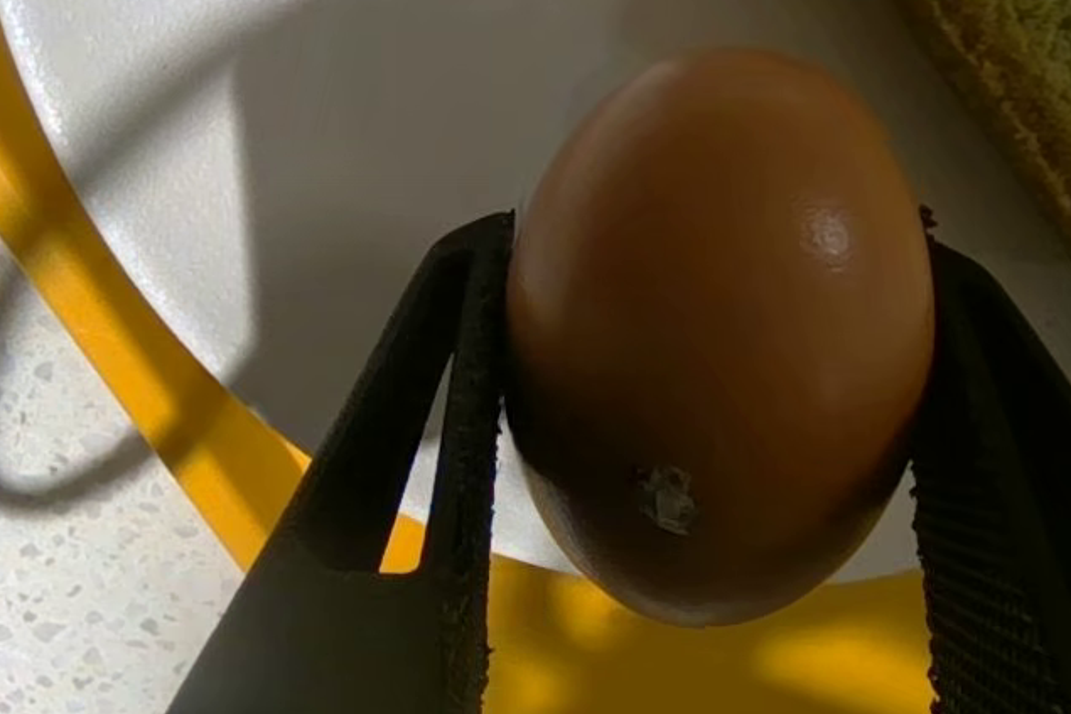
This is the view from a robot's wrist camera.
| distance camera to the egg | 9 centimetres |
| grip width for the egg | 4 centimetres |
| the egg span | 6 centimetres |
